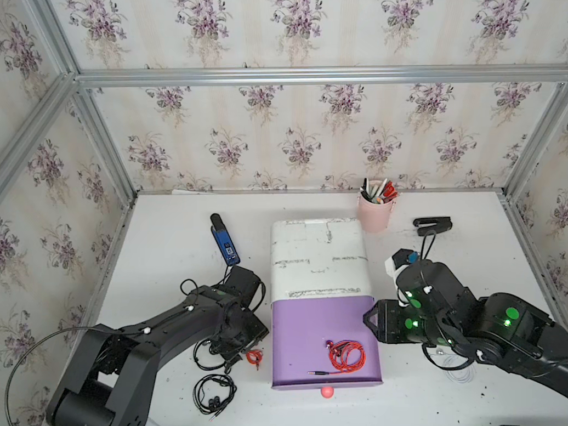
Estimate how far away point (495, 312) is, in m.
0.483
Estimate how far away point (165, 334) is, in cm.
51.7
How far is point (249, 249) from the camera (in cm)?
108.9
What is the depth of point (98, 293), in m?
1.056
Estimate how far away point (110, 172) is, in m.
1.165
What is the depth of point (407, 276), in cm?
54.0
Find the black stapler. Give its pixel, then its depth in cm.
(439, 223), 113.0 cm
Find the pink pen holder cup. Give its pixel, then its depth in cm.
(377, 200), 104.4 cm
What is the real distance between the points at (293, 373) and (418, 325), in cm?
29.1
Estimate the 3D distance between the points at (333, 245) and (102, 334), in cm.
46.5
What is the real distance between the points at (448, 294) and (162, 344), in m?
0.363
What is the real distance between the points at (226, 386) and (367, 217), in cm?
55.7
